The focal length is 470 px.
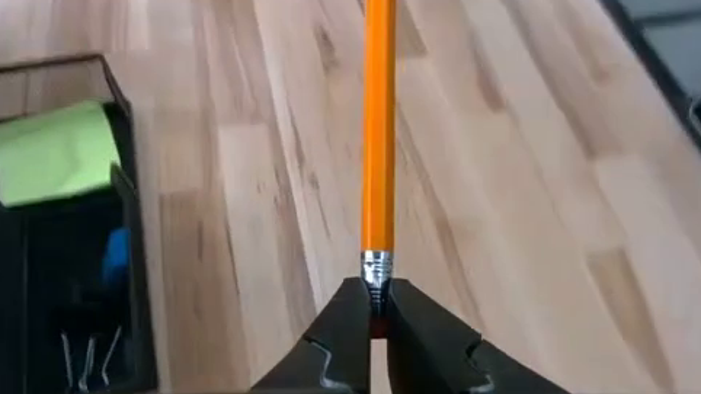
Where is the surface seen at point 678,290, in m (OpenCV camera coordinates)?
(0.215, 0.061, 0.305)

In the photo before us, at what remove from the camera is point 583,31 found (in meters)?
0.420

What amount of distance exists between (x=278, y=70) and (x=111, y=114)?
125mm

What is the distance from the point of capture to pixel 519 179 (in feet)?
1.107

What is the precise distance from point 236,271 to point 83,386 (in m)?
0.101

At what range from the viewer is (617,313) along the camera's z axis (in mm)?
293

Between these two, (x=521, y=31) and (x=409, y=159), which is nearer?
(x=409, y=159)

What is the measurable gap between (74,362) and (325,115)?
0.733ft

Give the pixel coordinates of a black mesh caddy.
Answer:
[38,276]

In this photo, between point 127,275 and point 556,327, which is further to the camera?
point 556,327

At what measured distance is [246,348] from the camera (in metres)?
0.265

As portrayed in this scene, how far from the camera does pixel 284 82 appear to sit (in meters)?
0.364

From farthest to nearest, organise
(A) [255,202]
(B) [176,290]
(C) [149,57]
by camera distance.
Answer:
1. (C) [149,57]
2. (A) [255,202]
3. (B) [176,290]

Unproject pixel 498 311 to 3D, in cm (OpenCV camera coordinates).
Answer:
(9.1, 7.1, 28.8)

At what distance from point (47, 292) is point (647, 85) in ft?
1.506

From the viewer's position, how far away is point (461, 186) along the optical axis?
330 millimetres

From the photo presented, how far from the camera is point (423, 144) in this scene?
345 mm

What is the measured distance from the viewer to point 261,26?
392 millimetres
